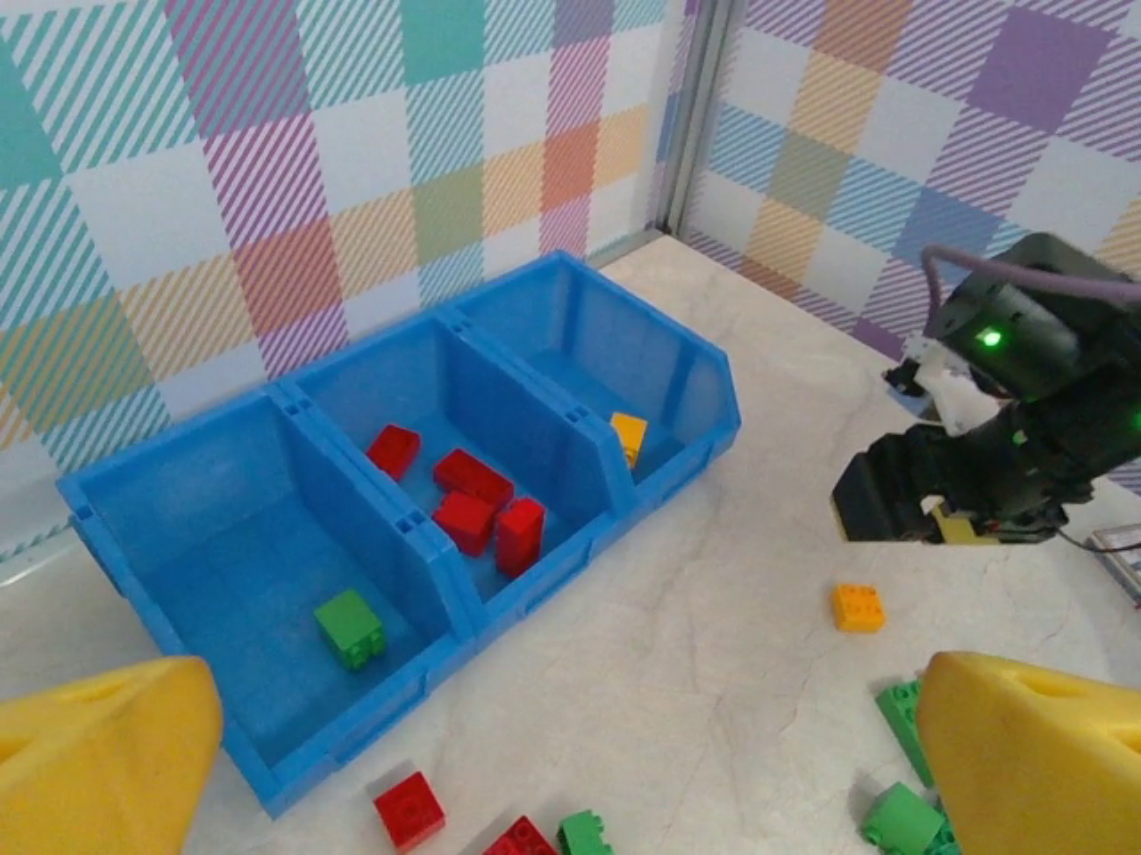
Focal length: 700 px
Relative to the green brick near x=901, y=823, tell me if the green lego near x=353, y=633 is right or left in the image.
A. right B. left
B.
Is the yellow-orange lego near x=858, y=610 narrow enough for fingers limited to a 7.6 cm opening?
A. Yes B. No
A.
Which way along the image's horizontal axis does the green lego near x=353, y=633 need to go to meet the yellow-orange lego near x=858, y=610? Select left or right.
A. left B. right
B.
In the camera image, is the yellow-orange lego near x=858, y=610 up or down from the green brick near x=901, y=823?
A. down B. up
B.
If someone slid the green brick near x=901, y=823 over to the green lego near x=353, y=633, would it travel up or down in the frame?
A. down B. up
B.
